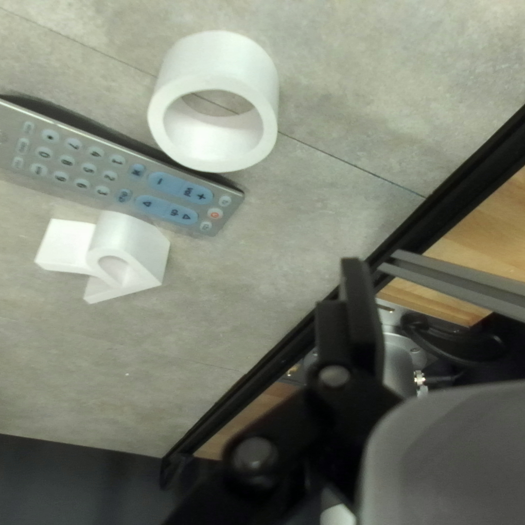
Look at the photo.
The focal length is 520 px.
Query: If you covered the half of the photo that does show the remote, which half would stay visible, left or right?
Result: Right
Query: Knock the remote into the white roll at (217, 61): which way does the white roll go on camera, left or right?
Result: Right
